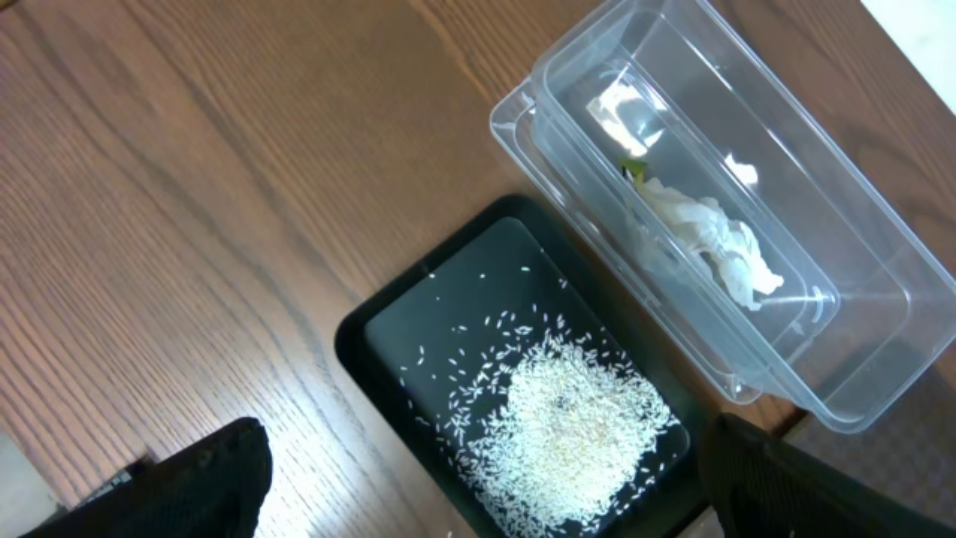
Still short of the black tray at (x=505, y=266) after the jaws advance 20 cm straight ahead? Yes or no?
yes
what's the side-to-side gap from the fingers to the black tray at (x=505, y=266)
Roughly 1.9 cm to the right.
